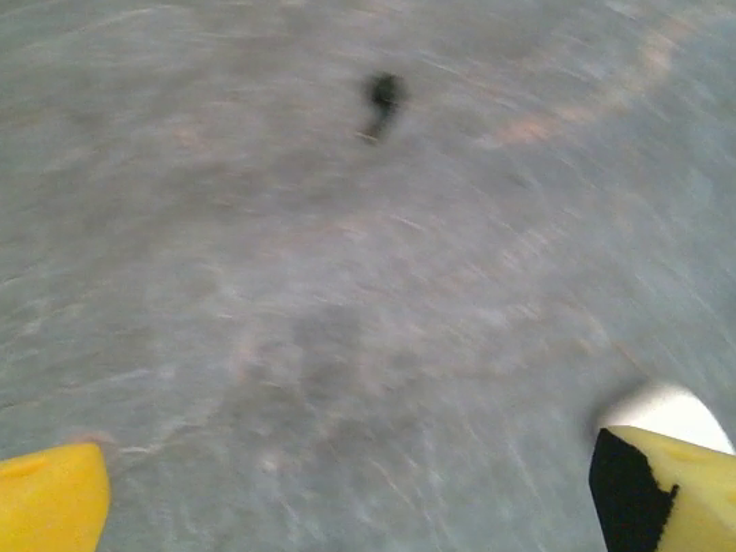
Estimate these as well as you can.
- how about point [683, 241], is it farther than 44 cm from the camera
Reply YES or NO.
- NO
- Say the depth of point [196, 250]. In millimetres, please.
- Depth: 234 mm.
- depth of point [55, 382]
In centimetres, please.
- Depth: 22.3 cm.
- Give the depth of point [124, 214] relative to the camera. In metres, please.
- About 0.233 m.
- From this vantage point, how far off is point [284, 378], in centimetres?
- It's about 23.1 cm away.
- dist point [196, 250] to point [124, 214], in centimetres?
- Just about 3.7 cm.
